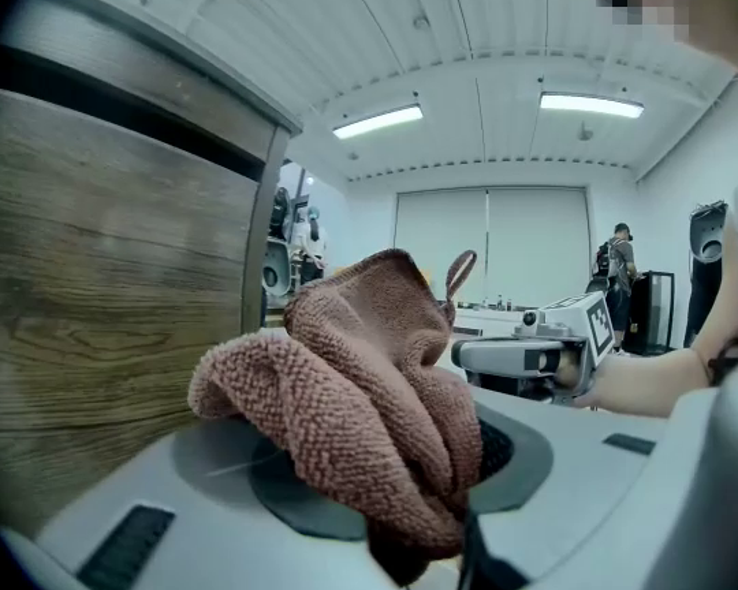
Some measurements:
What's the distance from my viewpoint to point [436, 150]? Report lengths in meters.
2.74 m.
Find the depth of point [280, 246]. Report lengths in meters.
1.65 m.
How far off is point [470, 127] from whoever took this picture? Report lengths in meters.
2.08 m.
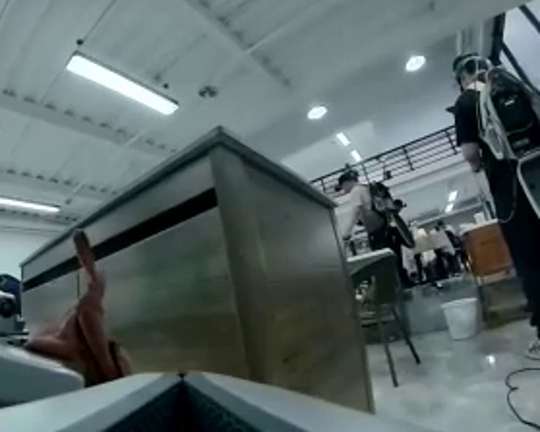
What's the distance from my viewpoint to point [190, 74]? Report lengths in meters.
2.86 m.
Find the depth of point [295, 382]. Report lengths in meters.
0.32 m.
How far off is point [6, 386] from whoever took this picture? Report lengths in meters.
0.11 m.
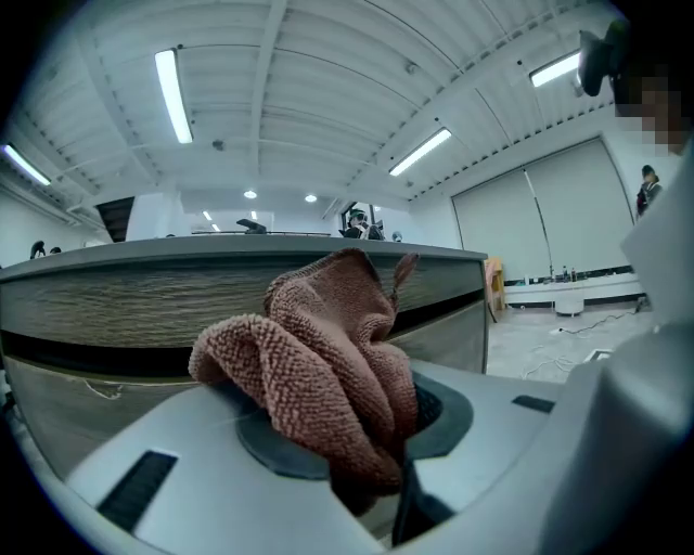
What's the distance from my viewpoint to point [421, 196]? Report lengths in meters.
3.71 m.
Find the depth of point [414, 347]. Report lengths in meters.
0.17 m.
How far off is point [460, 340] from whoever took this picture? Report lengths in meters.
0.22 m.
